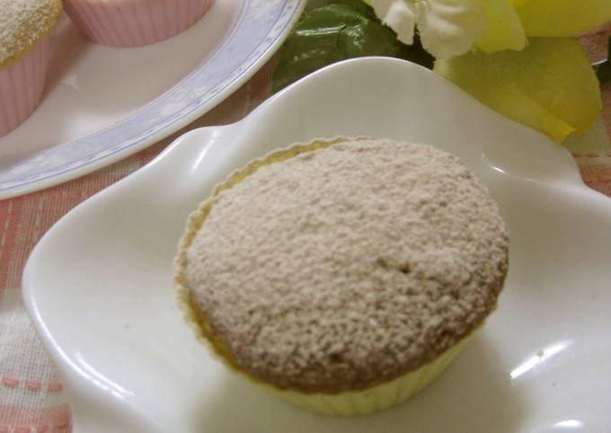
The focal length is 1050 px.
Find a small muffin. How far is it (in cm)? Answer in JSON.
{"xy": [342, 270], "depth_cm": 20.9}
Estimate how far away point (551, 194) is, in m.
0.24
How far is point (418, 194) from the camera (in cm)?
22.0
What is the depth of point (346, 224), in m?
0.21
